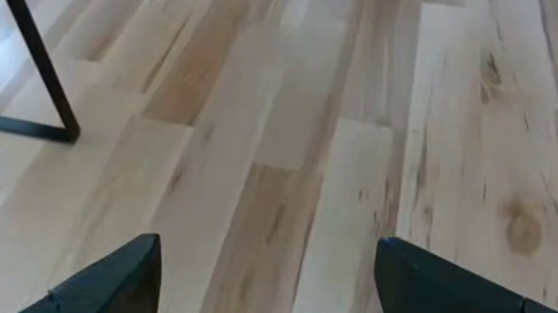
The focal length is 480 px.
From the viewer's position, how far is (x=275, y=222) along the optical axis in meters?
0.266

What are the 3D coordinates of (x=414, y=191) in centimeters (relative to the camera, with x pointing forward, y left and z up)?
(28.2, -7.6, -2.0)

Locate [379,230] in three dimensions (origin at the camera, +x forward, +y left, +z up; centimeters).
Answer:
(26.5, -5.3, -4.0)

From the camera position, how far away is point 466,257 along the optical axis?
25.6cm

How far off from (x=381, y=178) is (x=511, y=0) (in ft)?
0.712

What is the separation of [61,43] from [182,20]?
95mm

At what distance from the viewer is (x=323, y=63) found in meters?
0.351

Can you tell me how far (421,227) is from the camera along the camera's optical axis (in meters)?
0.267

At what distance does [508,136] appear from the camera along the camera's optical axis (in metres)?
0.311

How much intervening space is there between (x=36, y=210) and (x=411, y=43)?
0.281m

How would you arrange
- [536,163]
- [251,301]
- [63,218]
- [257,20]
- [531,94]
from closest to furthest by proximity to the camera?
[251,301], [63,218], [536,163], [531,94], [257,20]

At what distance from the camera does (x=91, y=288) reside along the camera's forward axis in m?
0.073

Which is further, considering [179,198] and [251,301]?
[179,198]

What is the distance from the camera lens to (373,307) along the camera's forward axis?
0.777 ft

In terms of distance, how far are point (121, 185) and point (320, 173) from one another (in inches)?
4.62

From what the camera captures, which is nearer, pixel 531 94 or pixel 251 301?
pixel 251 301

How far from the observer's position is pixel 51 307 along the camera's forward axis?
0.216ft

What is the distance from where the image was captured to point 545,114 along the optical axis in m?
0.324

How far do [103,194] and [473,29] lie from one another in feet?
0.964

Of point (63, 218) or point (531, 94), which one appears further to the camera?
point (531, 94)

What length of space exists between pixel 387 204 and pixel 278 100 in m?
0.102

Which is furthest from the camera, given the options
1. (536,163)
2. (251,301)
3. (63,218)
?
(536,163)

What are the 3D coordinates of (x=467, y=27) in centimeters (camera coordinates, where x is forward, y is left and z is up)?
(38.0, -14.0, 9.7)
